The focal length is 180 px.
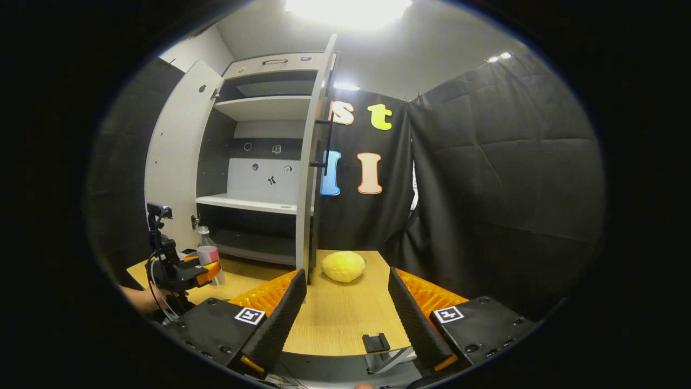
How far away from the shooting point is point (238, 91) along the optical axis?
55.8 centimetres

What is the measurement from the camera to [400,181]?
115.3 cm

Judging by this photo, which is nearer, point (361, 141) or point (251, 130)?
point (251, 130)

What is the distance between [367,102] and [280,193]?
3.272 ft

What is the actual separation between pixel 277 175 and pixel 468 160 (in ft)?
2.996

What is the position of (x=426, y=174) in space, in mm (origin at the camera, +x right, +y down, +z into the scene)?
(504, -171, 988)

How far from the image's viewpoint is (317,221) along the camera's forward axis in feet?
1.805

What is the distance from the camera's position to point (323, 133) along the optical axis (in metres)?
0.505

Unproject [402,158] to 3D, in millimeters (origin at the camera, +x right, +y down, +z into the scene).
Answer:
(402, -319, 1144)

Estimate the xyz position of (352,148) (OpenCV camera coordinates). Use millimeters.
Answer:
(40, -368, 1077)

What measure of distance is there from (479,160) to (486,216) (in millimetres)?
287

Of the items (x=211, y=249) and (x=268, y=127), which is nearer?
(x=211, y=249)

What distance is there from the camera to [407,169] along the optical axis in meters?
1.149

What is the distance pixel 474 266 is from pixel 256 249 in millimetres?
970

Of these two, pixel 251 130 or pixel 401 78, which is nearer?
pixel 251 130

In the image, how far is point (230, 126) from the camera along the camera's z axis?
24.36 inches

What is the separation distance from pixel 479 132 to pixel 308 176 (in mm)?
798

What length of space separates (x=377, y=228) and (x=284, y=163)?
2.535 feet

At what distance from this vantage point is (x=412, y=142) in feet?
3.741

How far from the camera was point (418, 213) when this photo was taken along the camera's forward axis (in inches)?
43.47

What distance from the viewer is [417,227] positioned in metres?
1.065

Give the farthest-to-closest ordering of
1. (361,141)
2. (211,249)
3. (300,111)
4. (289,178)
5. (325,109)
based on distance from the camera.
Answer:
(361,141) → (289,178) → (300,111) → (325,109) → (211,249)

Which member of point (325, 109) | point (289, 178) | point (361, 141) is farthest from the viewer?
point (361, 141)
